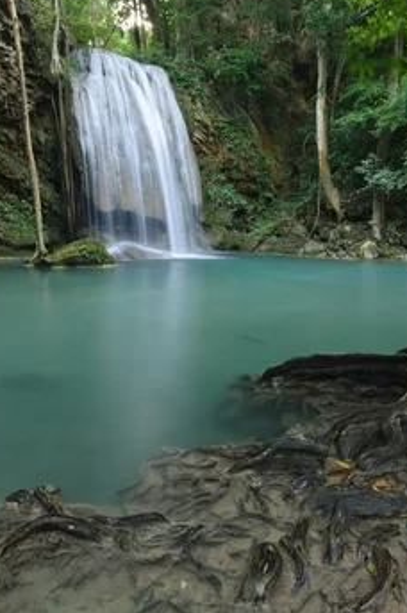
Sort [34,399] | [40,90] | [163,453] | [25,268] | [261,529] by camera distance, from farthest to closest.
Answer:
[40,90]
[25,268]
[34,399]
[163,453]
[261,529]

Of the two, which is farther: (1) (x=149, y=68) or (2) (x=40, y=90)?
(1) (x=149, y=68)

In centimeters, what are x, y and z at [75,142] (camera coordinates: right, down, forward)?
(-365, -473, 1540)

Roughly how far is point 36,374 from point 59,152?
12346 mm

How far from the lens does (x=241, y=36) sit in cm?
2168

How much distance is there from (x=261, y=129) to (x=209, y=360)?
705 inches

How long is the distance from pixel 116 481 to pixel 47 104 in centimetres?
1508

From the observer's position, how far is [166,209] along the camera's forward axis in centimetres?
1696

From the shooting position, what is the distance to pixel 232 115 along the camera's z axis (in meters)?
20.6

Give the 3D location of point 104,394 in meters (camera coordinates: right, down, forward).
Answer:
(-0.81, 0.74, 4.25)

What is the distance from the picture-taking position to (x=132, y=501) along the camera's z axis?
8.46ft

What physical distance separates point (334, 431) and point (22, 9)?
16.1 meters

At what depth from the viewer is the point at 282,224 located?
18.8 metres

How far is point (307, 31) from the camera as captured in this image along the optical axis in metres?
16.7

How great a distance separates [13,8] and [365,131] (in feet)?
36.2

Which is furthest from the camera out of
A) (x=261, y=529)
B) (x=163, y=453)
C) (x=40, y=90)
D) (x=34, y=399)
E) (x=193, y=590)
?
(x=40, y=90)

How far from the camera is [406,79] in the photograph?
1509cm

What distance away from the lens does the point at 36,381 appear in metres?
4.55

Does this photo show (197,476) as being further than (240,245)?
No

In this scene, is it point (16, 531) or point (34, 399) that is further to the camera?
point (34, 399)

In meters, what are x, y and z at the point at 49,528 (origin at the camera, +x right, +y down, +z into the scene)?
(-0.63, 0.91, 2.07)

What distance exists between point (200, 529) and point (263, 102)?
21.3m

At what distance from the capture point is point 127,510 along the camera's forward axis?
2.50m
